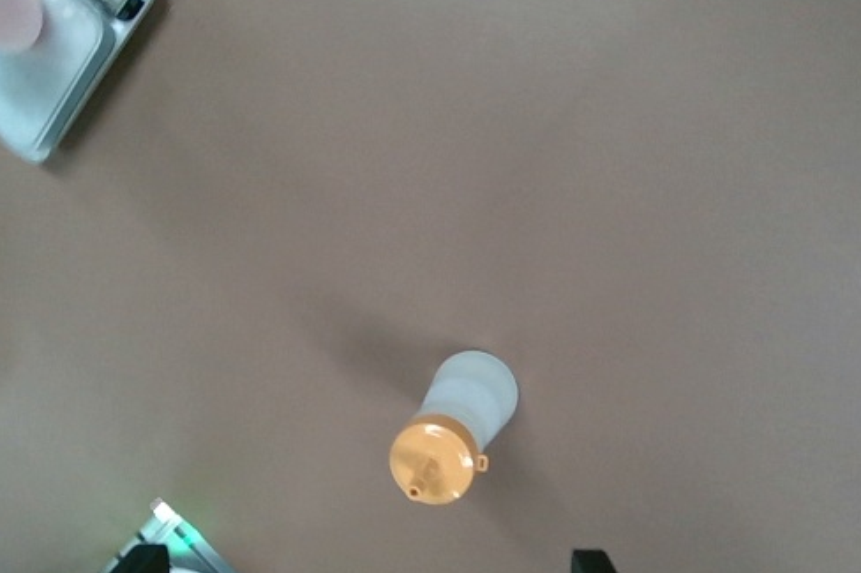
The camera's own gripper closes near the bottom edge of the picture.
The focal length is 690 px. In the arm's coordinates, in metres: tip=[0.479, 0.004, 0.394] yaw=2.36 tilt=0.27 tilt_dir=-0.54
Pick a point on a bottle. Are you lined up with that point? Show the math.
Bottle: at (438, 457)
Going straight down, the gripper lands at: (530, 302)
Offset right in the image ≈ -0.041 m
Offset up in the image ≈ -0.073 m
Image right, in the arm's axes = (cos(yaw), sin(yaw)) = (cos(2.36), sin(2.36)) = (-0.710, 0.704)
Image up, in the arm's axes = (-sin(yaw), cos(yaw)) = (-0.704, -0.710)
Move = offset right × image right + offset up × image up = -0.041 × (-0.710, 0.704) + (-0.073) × (-0.704, -0.710) = (0.081, 0.023) m
Goal = tip + move = (0.479, 0.004) + (0.081, 0.023) = (0.560, 0.027) m
Distance to move = √(0.081² + 0.023²) = 0.084 m
Lined up (within 0.02 m)? 0.084 ≥ 0.02, so no
